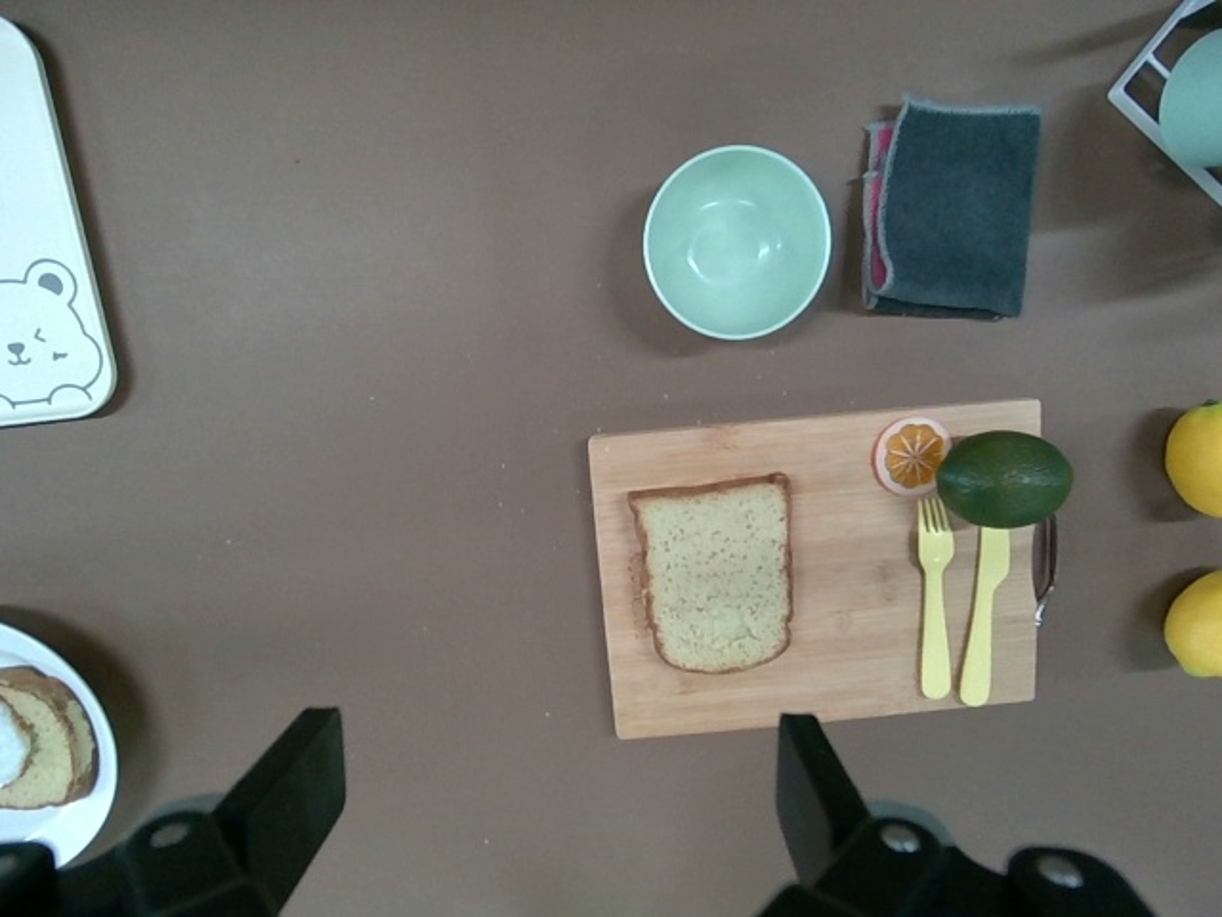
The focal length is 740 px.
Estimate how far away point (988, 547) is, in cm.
54.2
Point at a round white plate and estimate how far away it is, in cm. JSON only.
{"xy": [69, 826], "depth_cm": 56.7}
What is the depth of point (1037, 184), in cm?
51.4
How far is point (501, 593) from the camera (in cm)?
56.6
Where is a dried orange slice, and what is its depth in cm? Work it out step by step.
Pixel: (909, 449)
Endpoints: (895, 491), (923, 418)
Apparent size = sqrt((923 - 895)^2 + (491 - 418)^2) = 78 px
Actual size: about 5.6 cm
Depth = focal length * actual size / apparent size = 740 * 5.6 / 78 = 53.1 cm
